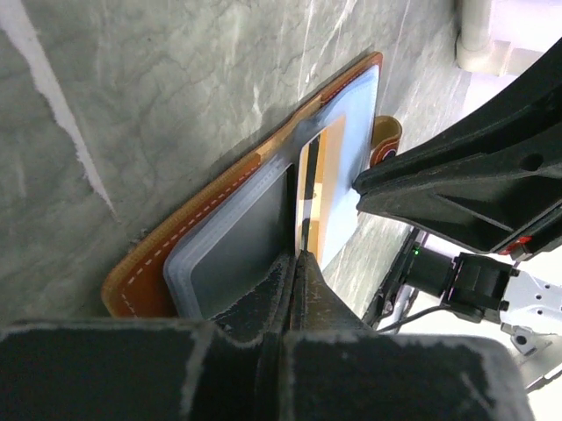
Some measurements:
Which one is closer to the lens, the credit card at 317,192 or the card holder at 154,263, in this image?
The card holder.
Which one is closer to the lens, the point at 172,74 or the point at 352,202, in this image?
The point at 172,74.
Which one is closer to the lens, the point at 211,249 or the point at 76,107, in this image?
The point at 76,107.
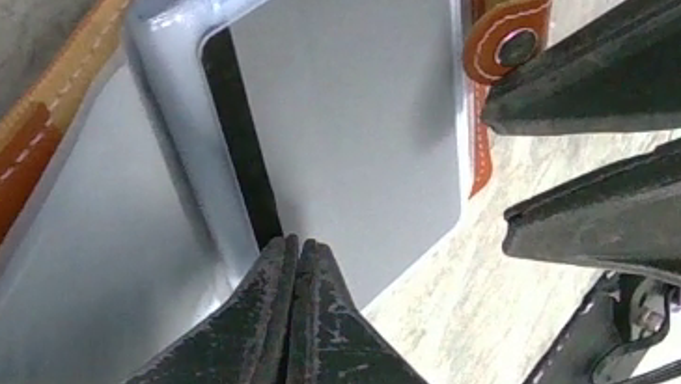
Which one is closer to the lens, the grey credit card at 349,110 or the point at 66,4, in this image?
The point at 66,4.
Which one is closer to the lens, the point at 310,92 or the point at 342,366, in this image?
The point at 342,366.
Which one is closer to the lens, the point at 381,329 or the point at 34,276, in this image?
The point at 34,276.
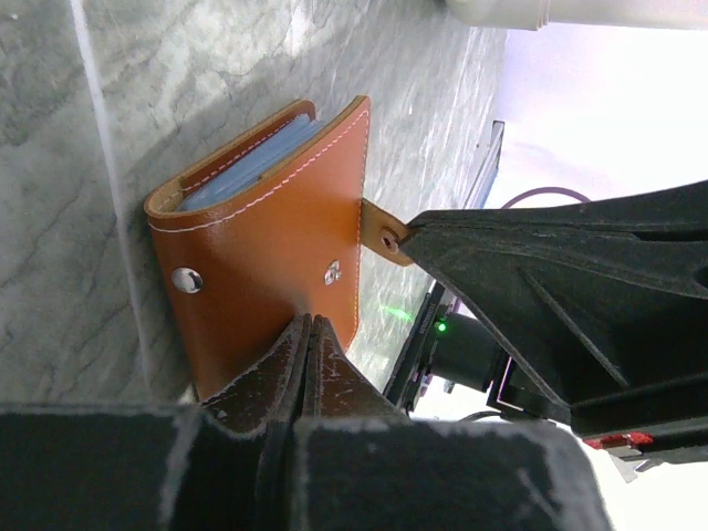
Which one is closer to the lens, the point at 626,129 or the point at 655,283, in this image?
The point at 655,283.
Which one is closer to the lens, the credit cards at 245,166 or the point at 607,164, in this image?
The credit cards at 245,166.
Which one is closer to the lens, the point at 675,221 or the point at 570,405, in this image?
The point at 675,221.
